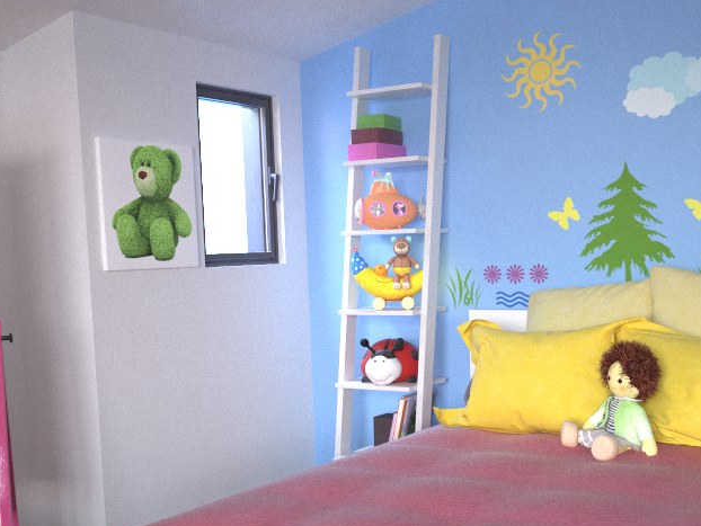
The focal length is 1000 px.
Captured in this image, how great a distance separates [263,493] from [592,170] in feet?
6.04

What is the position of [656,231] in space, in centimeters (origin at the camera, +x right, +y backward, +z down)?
(108, -350, -11)

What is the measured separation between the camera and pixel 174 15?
3.56 metres

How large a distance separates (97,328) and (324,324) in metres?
1.19

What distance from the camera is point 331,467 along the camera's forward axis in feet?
8.91

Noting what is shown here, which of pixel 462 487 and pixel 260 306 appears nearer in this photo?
pixel 462 487

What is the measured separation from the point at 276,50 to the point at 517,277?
4.40 feet

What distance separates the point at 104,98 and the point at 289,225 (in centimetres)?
106

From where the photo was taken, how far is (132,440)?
348 centimetres

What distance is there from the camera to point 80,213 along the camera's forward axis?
3.36m

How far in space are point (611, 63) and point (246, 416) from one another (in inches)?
75.8

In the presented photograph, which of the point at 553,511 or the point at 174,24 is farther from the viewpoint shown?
the point at 174,24

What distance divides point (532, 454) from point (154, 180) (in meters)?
1.68

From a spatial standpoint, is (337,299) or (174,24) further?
(337,299)

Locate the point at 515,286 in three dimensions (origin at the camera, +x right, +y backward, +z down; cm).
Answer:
(63, -381, 9)

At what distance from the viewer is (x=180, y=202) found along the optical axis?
3697 mm

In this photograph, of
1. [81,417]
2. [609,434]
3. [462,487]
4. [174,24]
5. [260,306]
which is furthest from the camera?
[260,306]

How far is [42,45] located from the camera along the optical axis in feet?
11.2

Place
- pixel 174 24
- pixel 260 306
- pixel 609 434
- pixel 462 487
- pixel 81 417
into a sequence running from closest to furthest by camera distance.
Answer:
pixel 462 487
pixel 609 434
pixel 81 417
pixel 174 24
pixel 260 306

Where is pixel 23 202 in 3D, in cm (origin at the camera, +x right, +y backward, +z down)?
(-112, -352, -20)

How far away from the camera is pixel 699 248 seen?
11.2 ft

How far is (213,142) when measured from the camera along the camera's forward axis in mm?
3969

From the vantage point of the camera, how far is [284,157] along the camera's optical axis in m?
4.24
